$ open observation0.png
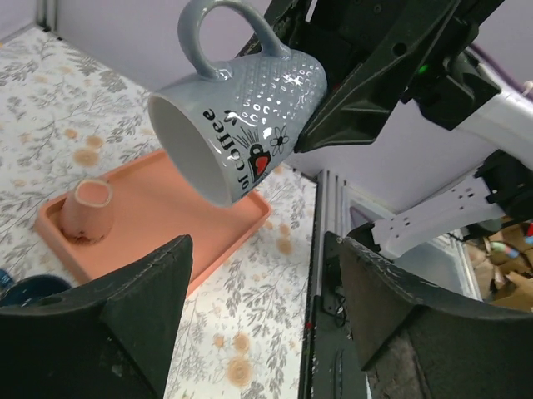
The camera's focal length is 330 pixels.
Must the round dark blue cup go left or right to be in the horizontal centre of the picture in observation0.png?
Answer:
right
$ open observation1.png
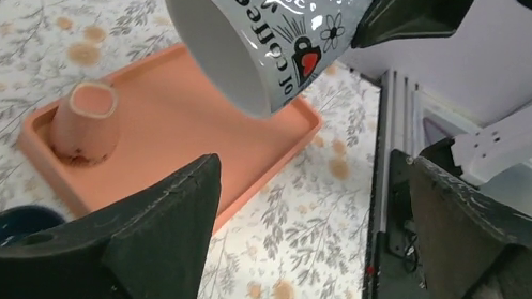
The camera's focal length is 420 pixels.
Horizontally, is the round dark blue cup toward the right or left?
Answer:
left
